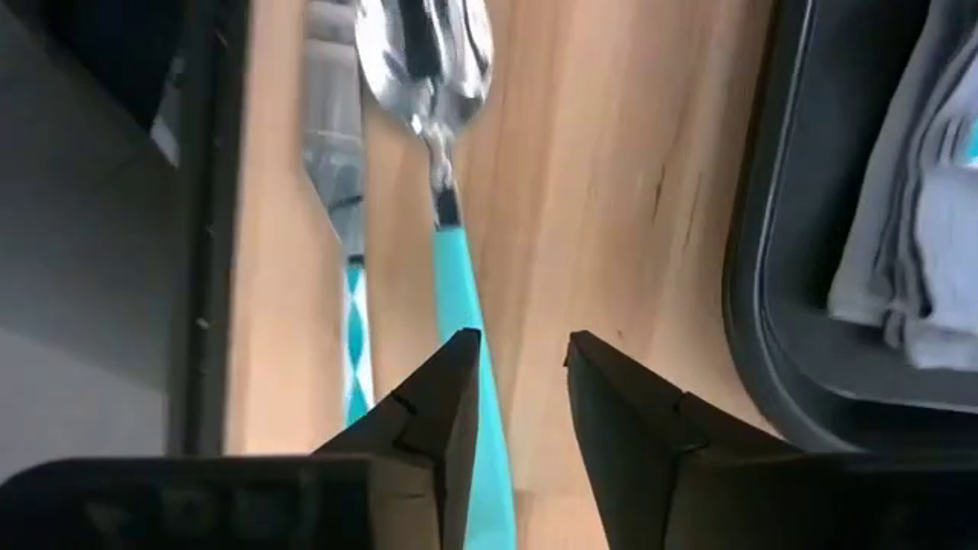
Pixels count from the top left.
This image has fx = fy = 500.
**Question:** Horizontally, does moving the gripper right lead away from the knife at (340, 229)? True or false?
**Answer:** True

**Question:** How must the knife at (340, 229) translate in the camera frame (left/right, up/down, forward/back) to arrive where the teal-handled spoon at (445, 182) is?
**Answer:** 3.5 cm right, 1.5 cm up and 0.2 cm back

